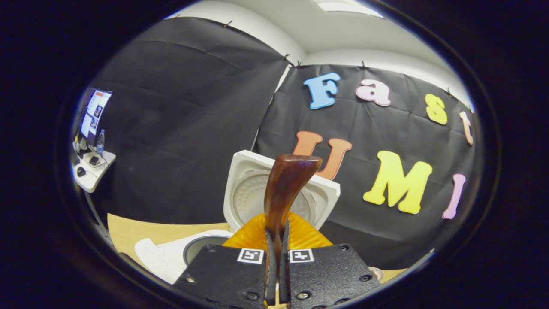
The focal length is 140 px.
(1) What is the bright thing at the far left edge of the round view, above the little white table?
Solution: It looks like a lit screen or monitor.
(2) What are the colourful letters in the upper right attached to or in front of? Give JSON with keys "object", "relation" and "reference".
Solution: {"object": "colourful letters", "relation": "on", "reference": "black cloth backdrop"}
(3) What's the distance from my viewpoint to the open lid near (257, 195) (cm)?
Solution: 24.7
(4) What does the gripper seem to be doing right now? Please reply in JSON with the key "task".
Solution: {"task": "gripping or handling a glossy brown curved object"}
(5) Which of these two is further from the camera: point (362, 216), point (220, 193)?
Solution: point (220, 193)
